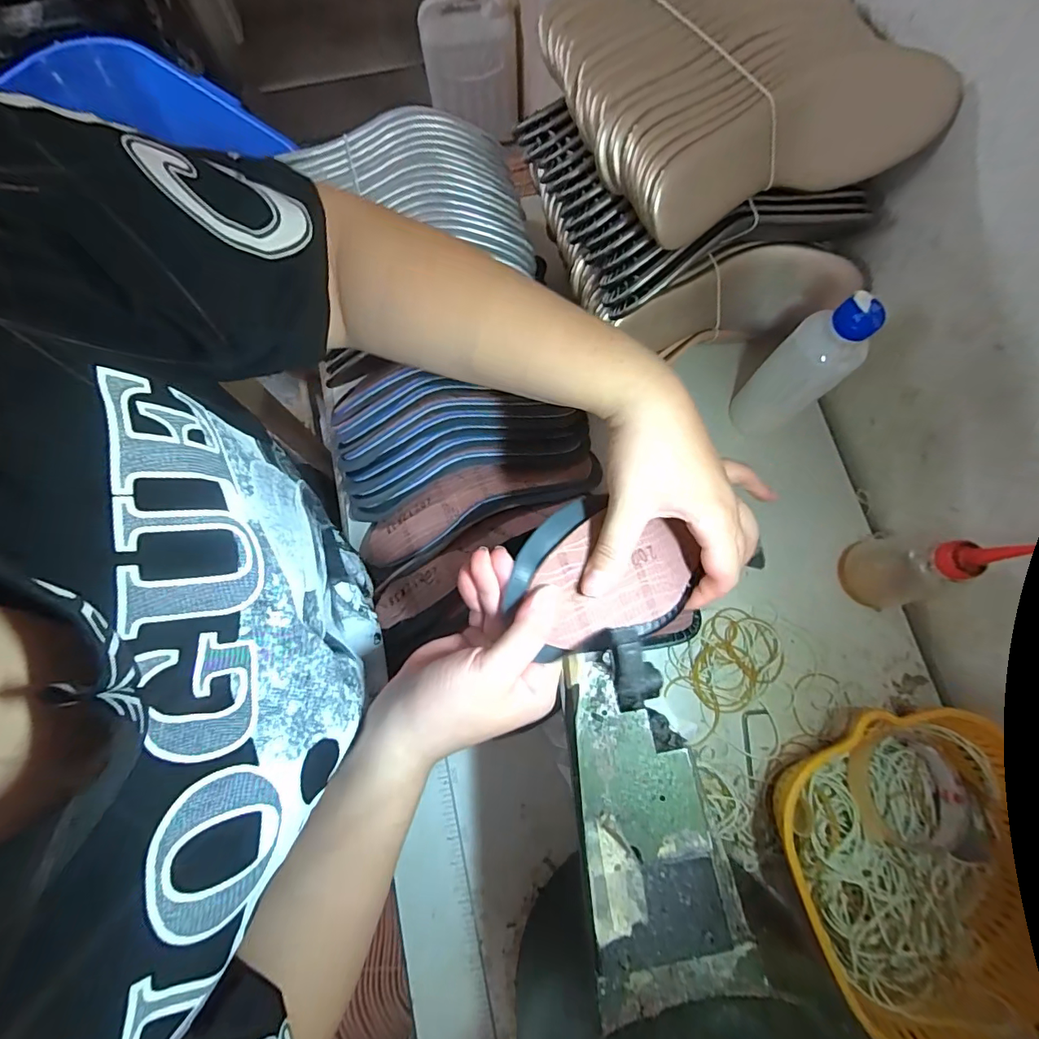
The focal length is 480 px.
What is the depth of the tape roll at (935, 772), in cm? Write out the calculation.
Endpoints: (851, 795), (969, 795)
Actual size ≈ 9.2 cm
Size in pixels = 969 - 851 = 118 px
Distance = focal length * actual size / size in pixels = 480 * 9.2 / 118 = 37.4 cm
